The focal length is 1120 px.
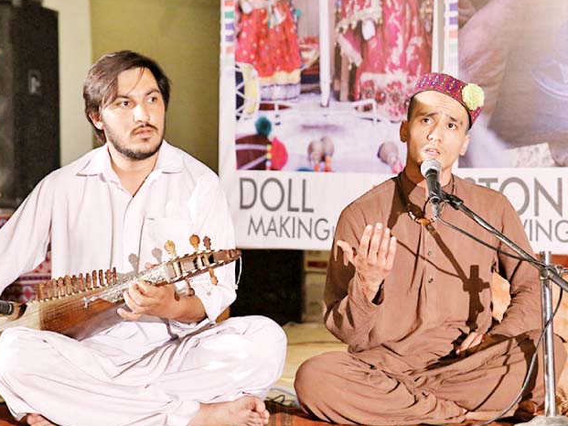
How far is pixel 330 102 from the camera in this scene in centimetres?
506

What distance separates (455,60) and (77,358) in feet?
6.65

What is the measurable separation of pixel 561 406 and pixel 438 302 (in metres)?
0.60

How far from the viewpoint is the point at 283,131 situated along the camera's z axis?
5152 mm

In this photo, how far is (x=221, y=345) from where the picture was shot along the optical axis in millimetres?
4062

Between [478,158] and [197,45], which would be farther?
[197,45]

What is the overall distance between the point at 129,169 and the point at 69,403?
94 cm

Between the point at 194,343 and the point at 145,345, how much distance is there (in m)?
0.21

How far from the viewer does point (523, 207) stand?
459cm

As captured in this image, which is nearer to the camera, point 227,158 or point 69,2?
point 227,158

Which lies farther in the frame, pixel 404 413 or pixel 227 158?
pixel 227 158

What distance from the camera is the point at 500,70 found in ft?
15.4

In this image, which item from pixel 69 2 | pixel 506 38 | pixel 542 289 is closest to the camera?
pixel 542 289

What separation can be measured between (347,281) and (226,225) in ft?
1.68

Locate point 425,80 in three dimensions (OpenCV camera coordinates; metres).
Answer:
(0.53, -0.50, 4.22)

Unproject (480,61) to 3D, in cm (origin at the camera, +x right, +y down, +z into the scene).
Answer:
(83, -64, 471)

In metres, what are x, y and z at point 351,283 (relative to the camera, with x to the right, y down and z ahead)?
(0.24, 0.25, 3.96)

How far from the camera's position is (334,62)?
507 cm

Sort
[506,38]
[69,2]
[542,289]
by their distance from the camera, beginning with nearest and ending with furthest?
1. [542,289]
2. [506,38]
3. [69,2]

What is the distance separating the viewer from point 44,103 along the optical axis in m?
6.78

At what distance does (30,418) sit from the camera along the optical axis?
3980 mm

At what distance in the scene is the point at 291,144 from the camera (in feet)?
16.8

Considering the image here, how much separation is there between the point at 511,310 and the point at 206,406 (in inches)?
46.2
